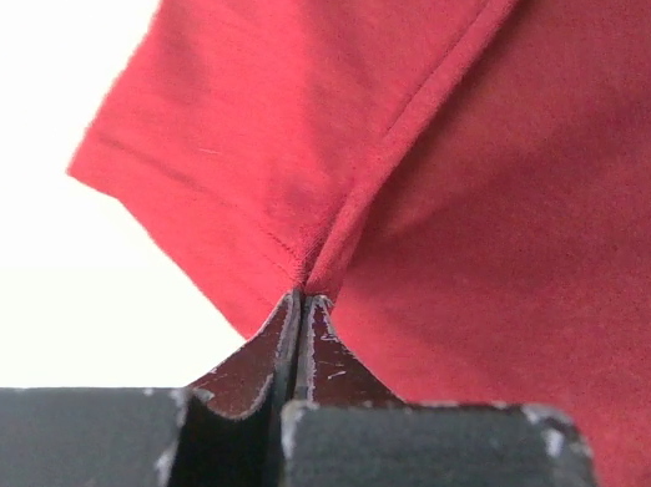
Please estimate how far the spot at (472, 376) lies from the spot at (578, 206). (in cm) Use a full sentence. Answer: Measured point to point, the spot at (472, 376) and the spot at (578, 206) are 7.1cm apart.
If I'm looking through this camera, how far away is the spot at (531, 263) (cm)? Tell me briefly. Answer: The spot at (531, 263) is at a depth of 15.9cm.
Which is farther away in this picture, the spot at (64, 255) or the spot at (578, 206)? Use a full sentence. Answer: Of the pair the spot at (64, 255) and the spot at (578, 206), the one farther out is the spot at (64, 255).
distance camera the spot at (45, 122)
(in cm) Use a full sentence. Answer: The picture puts the spot at (45, 122) at a depth of 19.9cm.
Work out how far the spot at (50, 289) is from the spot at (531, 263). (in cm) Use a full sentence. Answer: The estimated distance from the spot at (531, 263) to the spot at (50, 289) is 20.7cm.
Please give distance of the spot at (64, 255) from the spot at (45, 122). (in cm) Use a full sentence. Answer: The Euclidean distance from the spot at (64, 255) to the spot at (45, 122) measures 5.8cm.
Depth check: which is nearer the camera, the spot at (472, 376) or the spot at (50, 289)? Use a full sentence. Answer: From the camera's viewpoint, the closer of the spot at (472, 376) and the spot at (50, 289) is the spot at (472, 376).
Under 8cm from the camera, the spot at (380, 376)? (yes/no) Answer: no
